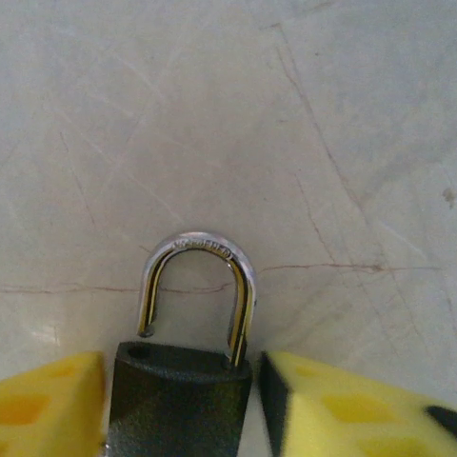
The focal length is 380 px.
Suppose the photo is turned upside down. Does the shackle at (x=199, y=246) end up nearer the top than the lock at (x=177, y=394)?

No.

Would the shackle at (x=199, y=246) have a smaller row number than the lock at (x=177, y=394) in an image array where row 0 is the top?

Yes.

